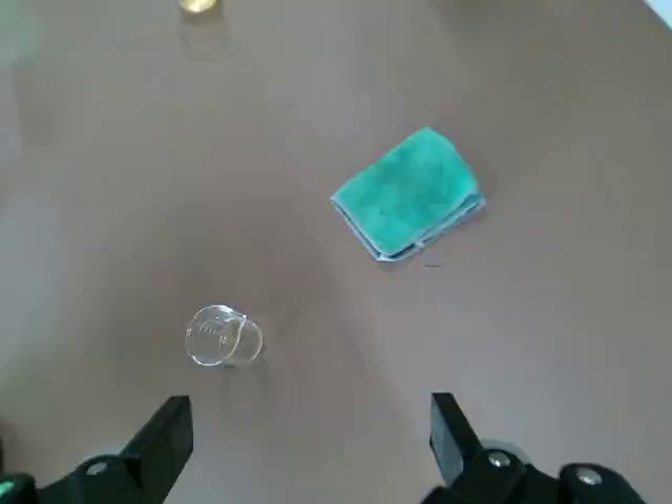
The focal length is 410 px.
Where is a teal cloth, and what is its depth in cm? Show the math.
Pixel: (400, 204)
Opposite edges: (357, 236), (462, 159)
Size in the image = √((462 − 357)² + (236 − 159)²) = 130 px
Real size ≈ 14.7 cm
Distance = focal length × real size / size in the image = 410 × 14.7 / 130 = 46.4 cm
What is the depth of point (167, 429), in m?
0.118
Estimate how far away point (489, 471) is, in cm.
9.1
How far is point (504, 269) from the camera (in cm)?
44.0
